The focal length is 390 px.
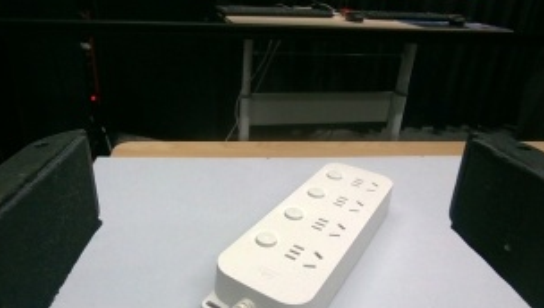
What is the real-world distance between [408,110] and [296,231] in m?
2.65

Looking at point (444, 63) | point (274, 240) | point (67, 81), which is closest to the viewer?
point (274, 240)

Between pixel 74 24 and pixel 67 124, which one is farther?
pixel 67 124

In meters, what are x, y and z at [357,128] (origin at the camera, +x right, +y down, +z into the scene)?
(0.547, -0.168, 2.580)

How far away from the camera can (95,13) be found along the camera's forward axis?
184.2 cm

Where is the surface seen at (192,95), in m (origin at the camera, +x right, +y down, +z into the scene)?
(-0.415, -0.301, 1.998)

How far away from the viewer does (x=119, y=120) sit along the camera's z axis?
204.4 centimetres

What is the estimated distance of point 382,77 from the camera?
2.42 meters

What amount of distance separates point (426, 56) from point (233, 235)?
2.61m

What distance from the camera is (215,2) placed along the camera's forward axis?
1.74m

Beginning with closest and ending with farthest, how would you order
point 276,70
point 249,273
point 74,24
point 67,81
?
1. point 249,273
2. point 74,24
3. point 67,81
4. point 276,70

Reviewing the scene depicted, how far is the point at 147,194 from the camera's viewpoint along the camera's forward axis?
1.250 ft

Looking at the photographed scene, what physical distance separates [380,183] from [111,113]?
6.314 ft

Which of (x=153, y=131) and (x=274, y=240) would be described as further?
(x=153, y=131)

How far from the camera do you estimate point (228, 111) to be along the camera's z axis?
6.985 ft

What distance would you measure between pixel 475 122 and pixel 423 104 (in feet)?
1.41

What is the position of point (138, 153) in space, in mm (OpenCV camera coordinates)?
(-182, -1, 518)

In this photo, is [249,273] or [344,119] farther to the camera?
[344,119]

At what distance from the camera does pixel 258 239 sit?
273mm

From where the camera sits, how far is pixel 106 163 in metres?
0.44

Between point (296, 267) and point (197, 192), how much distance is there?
17.0 cm

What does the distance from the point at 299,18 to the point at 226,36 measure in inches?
20.40

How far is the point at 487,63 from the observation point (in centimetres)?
269.9
